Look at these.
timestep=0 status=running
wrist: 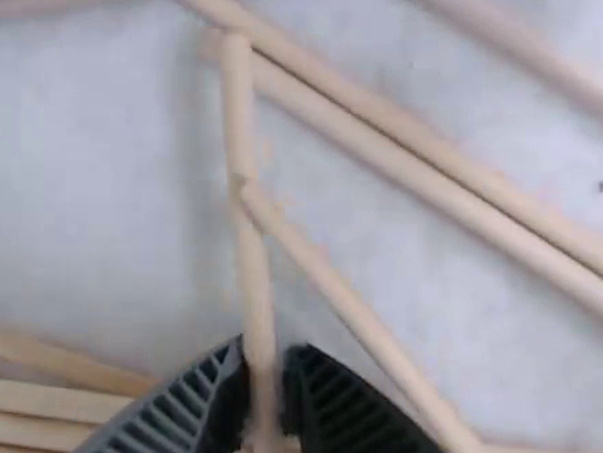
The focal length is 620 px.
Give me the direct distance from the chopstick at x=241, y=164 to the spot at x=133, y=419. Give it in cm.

~5.2 cm

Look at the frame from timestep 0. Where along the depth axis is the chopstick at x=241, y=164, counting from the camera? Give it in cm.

~12.3 cm

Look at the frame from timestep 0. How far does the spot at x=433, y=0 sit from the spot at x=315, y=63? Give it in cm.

~2.5 cm

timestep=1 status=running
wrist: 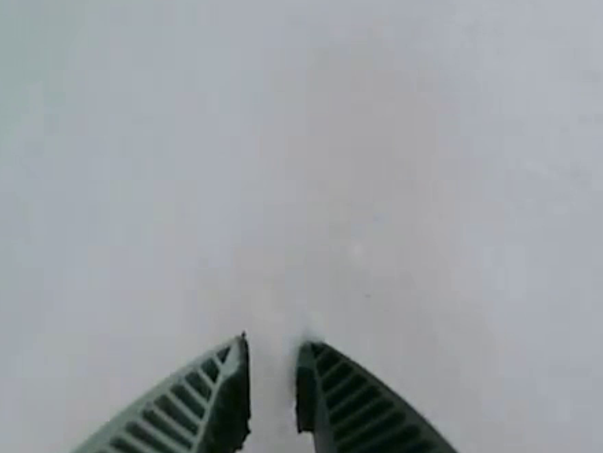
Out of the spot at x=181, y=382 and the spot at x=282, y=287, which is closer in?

The spot at x=181, y=382

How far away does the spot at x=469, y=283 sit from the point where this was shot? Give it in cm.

~14.4 cm

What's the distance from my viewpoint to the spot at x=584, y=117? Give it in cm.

~14.4 cm

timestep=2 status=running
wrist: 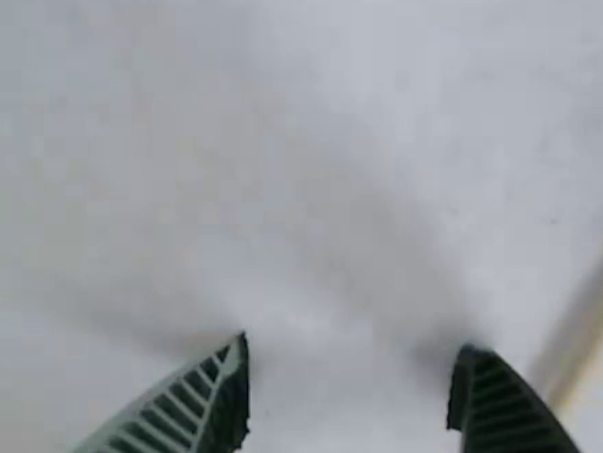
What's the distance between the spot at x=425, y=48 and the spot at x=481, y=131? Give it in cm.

~1.9 cm

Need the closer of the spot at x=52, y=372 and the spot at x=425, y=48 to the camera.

The spot at x=425, y=48

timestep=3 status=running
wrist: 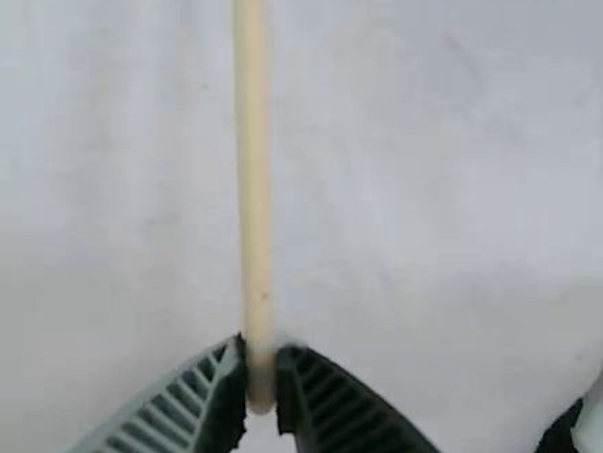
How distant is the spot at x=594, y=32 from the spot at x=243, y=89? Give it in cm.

~9.1 cm

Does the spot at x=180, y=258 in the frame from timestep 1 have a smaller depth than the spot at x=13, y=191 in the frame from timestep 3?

No

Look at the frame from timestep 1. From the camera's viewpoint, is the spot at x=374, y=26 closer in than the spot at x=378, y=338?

No

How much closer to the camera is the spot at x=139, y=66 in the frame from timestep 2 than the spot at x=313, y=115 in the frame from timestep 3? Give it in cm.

3.7 cm

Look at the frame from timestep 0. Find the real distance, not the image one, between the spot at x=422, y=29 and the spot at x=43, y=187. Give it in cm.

~8.2 cm

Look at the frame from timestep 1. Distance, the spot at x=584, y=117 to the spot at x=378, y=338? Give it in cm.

~6.9 cm

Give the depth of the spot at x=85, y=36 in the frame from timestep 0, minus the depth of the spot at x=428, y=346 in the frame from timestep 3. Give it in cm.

-6.8 cm

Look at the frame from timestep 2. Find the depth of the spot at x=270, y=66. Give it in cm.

~11.7 cm

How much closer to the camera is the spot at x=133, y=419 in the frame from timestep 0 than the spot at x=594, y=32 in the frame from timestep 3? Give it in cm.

6.2 cm

